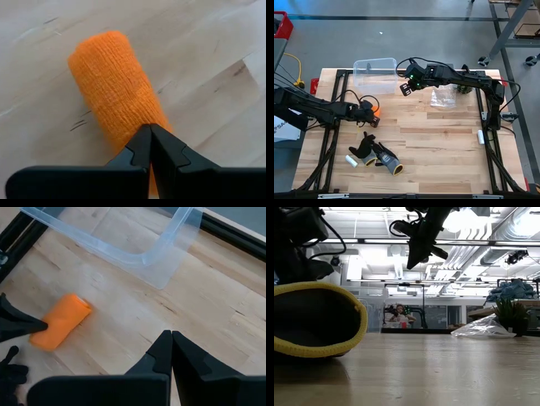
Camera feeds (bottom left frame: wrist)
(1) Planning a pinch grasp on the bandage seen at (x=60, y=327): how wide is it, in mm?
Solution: I'd estimate 52 millimetres.
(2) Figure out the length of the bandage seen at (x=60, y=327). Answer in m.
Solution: Around 0.114 metres long.
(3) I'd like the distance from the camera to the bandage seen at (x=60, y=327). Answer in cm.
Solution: Roughly 31.8 centimetres from the viewpoint.
